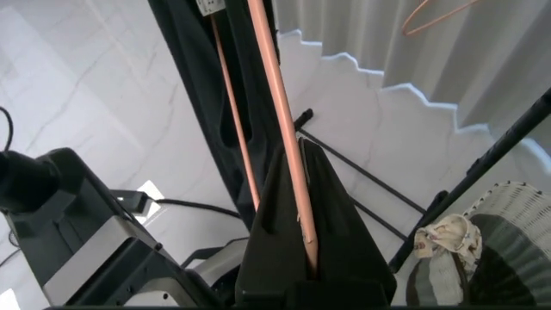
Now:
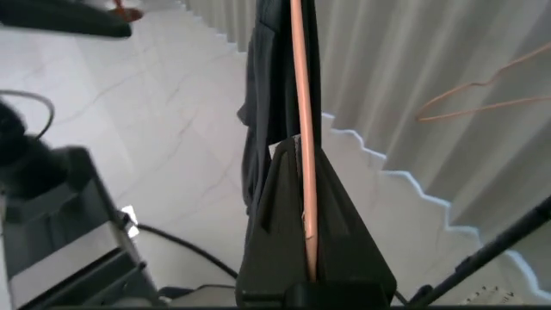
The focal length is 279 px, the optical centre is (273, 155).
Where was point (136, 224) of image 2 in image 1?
[156, 199]
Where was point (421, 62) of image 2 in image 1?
out of view
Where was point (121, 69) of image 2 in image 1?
[91, 48]
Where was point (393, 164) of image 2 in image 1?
[393, 80]
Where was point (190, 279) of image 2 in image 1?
[219, 237]
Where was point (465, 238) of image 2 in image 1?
[476, 135]
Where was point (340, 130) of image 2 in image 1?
[331, 56]
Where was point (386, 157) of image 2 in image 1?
[384, 73]
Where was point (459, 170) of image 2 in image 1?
[462, 70]
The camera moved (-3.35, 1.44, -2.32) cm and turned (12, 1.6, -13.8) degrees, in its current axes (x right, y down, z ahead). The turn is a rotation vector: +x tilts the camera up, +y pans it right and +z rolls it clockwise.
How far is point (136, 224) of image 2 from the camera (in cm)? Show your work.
In image 1: (156, 199)
Lens distortion: small
Corrected for the turn = (156, 199) rotated by (-12, -1.6, 13.8) degrees = (126, 229)
Parallax in x = 126 − 136 = -10 px
Pixels from centre = 126 − 273 = -147 px
Depth = (focal length × move right − pixels from centre × move ahead) / parallax = (279 × (-3.35) − (-147) × (-2.32)) / (-10) = (-934.65 − 341.04) / (-10) = -1275.69 / (-10) = 127.6 cm
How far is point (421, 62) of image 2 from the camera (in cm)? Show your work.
In image 1: out of view, so can't triangulate
Estimated depth ≈ 119.8 cm
